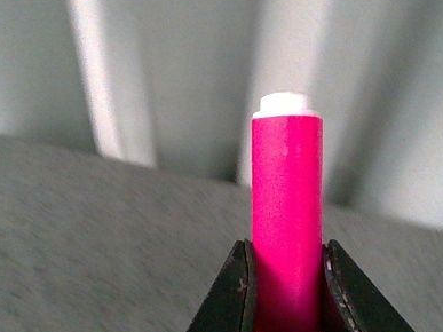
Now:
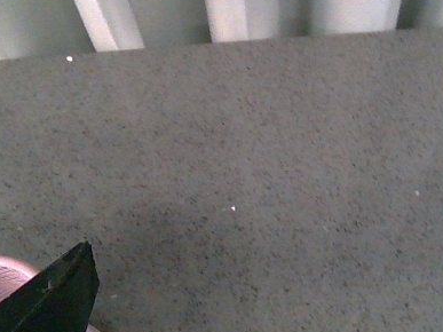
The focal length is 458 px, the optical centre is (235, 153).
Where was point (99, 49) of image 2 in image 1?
[98, 151]
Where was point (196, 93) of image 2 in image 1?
[198, 254]
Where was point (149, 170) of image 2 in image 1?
out of view
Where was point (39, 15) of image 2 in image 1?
[42, 90]
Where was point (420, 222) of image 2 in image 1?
out of view
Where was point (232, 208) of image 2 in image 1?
out of view
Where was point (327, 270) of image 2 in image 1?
out of view
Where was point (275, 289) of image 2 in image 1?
out of view
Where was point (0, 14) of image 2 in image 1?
out of view
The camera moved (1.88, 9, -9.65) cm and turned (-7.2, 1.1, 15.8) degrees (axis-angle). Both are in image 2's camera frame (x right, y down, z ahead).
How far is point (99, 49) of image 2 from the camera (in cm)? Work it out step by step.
Match in image 1: (98, 151)
Lens distortion: small
Corrected for the turn = (98, 151) rotated by (7.2, -1.1, -15.8) degrees = (85, 133)
Shift in y = 133 - 49 = 84 px
Pixels from centre = 133 - 153 = -20 px
Depth = (focal length * move down - pixels from centre * move ahead) / shift = (458 * 9 - (-20) * (-9.65)) / 84 = (4122 - 193) / 84 = 3929 / 84 = 46.8 cm
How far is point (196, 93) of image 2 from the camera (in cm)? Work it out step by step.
Match in image 1: (198, 254)
Lens distortion: small
Corrected for the turn = (198, 254) rotated by (7.2, -1.1, -15.8) degrees = (211, 203)
Shift in y = 203 - 93 = 110 px
Pixels from centre = 203 - 153 = 50 px
Depth = (focal length * move down - pixels from centre * move ahead) / shift = (458 * 9 - 50 * (-9.65)) / 110 = (4122 - (-482.5)) / 110 = 4604.5 / 110 = 41.9 cm
